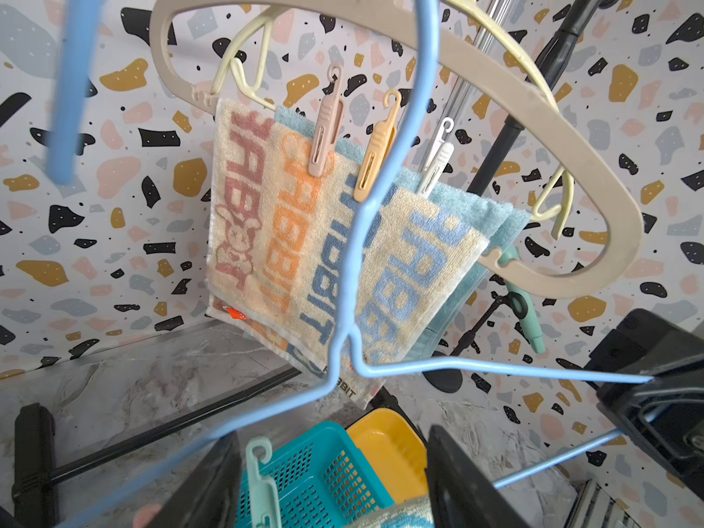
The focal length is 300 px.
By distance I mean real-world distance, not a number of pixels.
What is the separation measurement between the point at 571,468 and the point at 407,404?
421 mm

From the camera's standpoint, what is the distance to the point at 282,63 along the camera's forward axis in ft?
1.565

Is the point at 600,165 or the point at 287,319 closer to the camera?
the point at 600,165

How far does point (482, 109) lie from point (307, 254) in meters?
0.656

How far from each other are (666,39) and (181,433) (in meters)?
1.026

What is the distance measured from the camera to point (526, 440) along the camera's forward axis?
2.350ft

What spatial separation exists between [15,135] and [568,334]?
0.986m

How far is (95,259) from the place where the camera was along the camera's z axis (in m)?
0.441

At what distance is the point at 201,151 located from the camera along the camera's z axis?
459mm

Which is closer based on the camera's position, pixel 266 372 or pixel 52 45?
pixel 52 45

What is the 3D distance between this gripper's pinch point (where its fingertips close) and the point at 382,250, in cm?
18.8

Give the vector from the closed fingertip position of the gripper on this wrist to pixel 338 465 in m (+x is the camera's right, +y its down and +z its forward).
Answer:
(-0.018, 0.257, 0.380)

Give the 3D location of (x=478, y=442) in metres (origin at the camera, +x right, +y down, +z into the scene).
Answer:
(0.279, 0.375, 0.668)

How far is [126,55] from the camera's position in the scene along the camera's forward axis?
0.341 metres

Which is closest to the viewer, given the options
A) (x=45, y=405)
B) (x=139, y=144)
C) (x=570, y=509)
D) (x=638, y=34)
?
(x=139, y=144)

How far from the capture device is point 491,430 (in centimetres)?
70.3

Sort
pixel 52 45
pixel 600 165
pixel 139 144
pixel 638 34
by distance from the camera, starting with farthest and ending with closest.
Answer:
1. pixel 638 34
2. pixel 139 144
3. pixel 52 45
4. pixel 600 165

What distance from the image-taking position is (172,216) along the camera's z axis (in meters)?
0.484

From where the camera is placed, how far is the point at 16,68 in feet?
0.954

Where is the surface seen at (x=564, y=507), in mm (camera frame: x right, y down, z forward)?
(436, 471, 622)

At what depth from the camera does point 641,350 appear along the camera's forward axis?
0.671ft

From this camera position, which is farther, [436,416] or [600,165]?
[436,416]

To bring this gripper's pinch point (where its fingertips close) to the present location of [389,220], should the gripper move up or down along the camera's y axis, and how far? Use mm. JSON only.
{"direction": "up", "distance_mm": 88}

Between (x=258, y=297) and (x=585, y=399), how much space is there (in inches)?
29.73

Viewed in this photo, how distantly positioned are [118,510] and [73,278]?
12.97 inches

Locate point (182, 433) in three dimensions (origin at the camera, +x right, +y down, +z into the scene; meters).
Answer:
(-0.296, 0.276, 0.485)

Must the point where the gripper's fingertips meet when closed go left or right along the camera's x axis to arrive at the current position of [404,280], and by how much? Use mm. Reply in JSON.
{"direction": "right", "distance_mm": 52}
